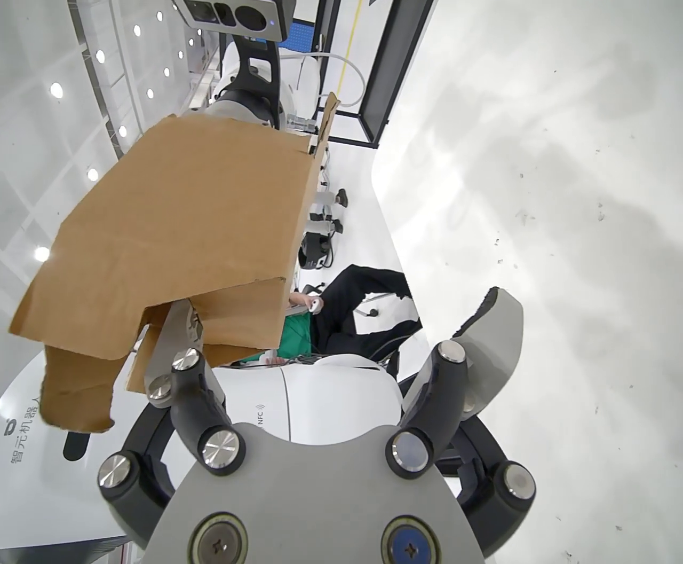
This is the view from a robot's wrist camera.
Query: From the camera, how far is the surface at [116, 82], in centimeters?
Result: about 347.8 centimeters
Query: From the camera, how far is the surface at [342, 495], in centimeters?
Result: about 5.1 centimeters
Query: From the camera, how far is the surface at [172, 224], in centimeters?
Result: about 9.8 centimeters
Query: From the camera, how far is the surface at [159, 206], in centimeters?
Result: about 10.1 centimeters
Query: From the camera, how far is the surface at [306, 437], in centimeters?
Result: about 35.2 centimeters
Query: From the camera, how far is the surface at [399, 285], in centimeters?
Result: about 128.9 centimeters
